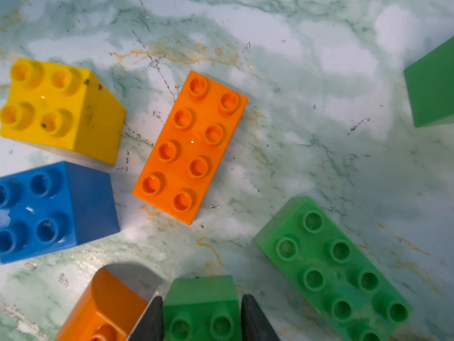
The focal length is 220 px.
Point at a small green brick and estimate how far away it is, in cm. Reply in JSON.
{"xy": [316, 257], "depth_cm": 9.7}
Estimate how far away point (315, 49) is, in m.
0.12
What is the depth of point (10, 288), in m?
0.12
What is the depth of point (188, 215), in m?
0.10
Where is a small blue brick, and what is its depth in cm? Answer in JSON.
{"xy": [52, 204], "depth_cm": 8.4}
